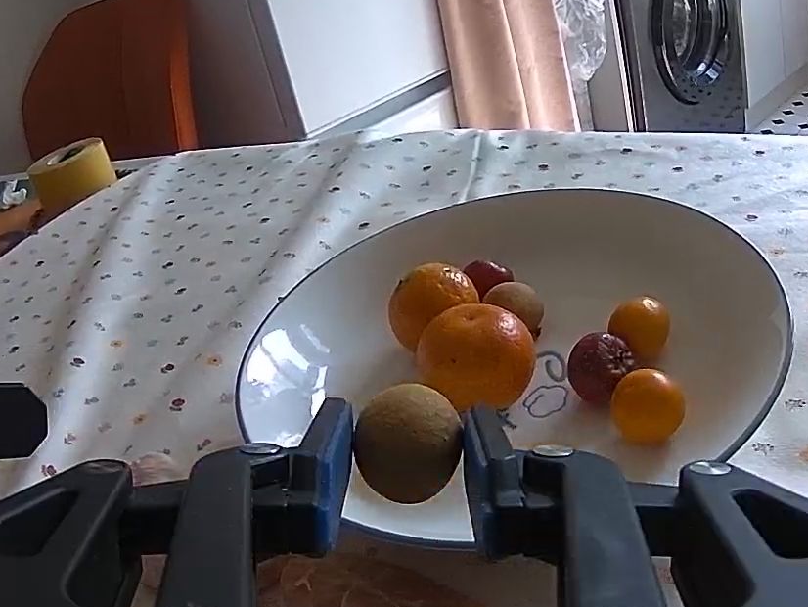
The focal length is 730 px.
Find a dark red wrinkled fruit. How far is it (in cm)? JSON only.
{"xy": [598, 365], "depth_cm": 25.5}
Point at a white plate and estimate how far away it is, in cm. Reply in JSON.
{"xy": [733, 262], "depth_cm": 27.1}
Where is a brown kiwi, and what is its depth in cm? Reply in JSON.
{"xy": [407, 443], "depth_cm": 12.6}
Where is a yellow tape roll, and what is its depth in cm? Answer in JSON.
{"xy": [73, 169], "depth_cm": 61.8}
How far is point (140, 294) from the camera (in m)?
0.443
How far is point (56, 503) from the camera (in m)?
0.080
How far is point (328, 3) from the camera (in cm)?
113.0
